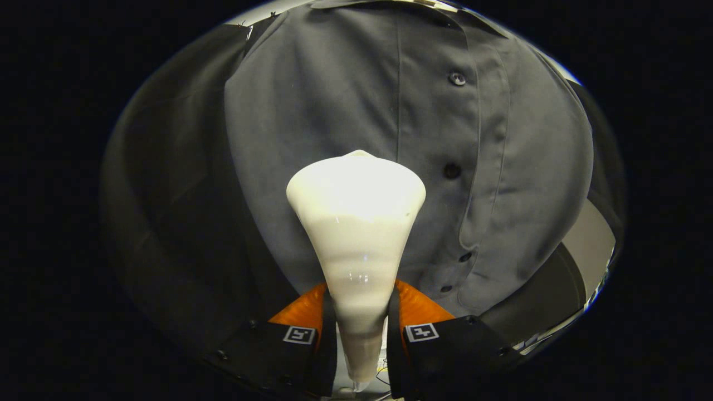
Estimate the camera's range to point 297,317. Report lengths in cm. approximately 8.7 centimetres
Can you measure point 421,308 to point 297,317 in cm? approximately 8.3 centimetres
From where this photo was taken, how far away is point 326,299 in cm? approximately 11.1 centimetres
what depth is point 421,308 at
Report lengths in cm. approximately 9.6 centimetres
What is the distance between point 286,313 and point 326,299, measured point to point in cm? approximately 3.3 centimetres
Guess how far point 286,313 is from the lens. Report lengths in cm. approximately 8.9 centimetres
